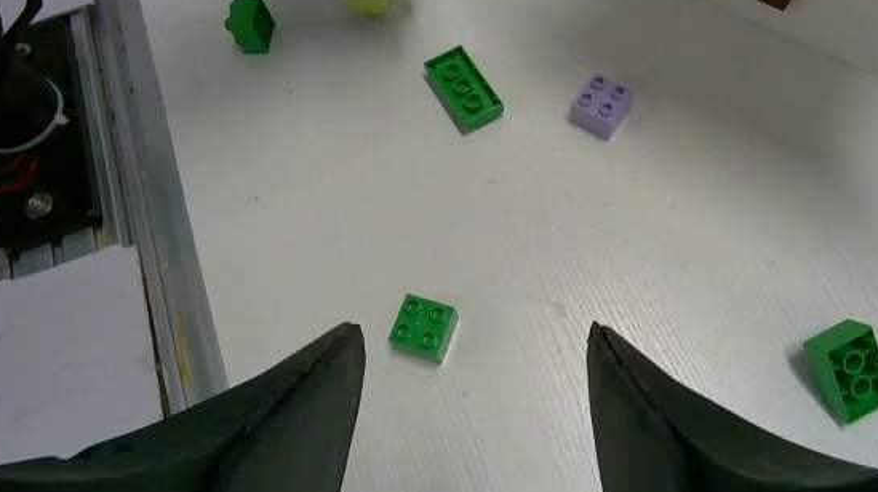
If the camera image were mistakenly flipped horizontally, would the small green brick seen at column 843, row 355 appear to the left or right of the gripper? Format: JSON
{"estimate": "left"}
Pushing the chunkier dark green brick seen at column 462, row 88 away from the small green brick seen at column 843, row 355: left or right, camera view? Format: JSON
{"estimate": "left"}
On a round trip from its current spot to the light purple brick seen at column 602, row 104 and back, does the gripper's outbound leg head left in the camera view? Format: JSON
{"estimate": "no"}
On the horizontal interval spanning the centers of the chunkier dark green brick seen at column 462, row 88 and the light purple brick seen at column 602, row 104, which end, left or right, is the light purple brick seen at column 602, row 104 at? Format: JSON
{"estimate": "right"}
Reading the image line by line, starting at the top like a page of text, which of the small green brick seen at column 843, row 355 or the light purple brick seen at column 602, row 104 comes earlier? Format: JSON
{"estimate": "the light purple brick"}
